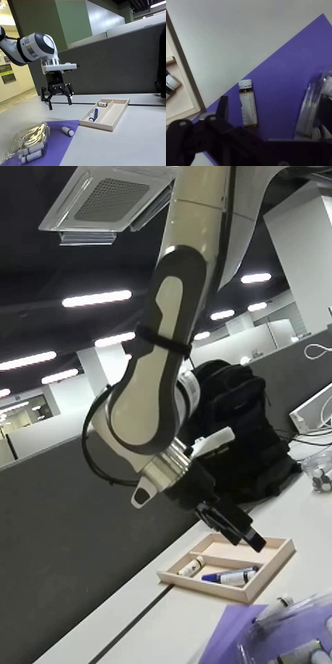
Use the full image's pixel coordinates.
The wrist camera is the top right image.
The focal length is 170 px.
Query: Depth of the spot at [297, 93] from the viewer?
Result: 306 mm
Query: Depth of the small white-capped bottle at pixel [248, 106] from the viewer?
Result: 271 mm
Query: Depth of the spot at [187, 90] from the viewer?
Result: 263 mm
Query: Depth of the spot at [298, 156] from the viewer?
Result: 85 mm
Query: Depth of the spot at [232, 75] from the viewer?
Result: 285 mm
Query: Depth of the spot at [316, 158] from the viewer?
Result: 85 mm
